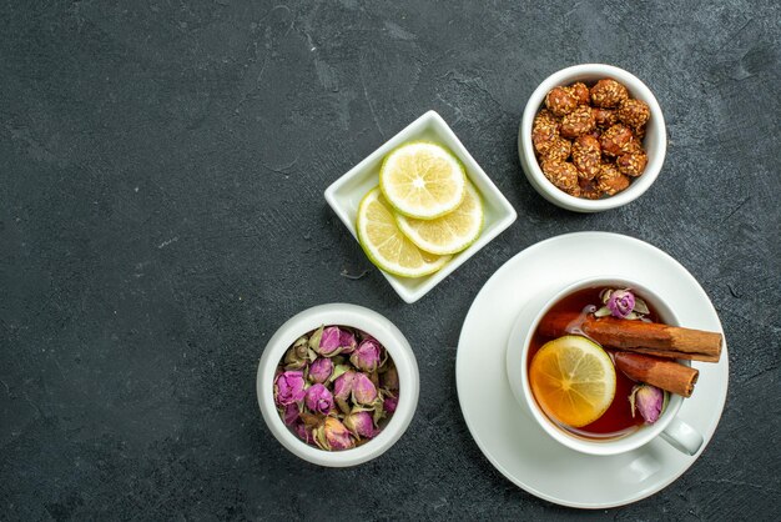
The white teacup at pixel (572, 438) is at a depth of 24 inches.
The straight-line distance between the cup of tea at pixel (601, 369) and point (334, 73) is 9 inches.
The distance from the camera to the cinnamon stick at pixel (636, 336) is 24 inches.
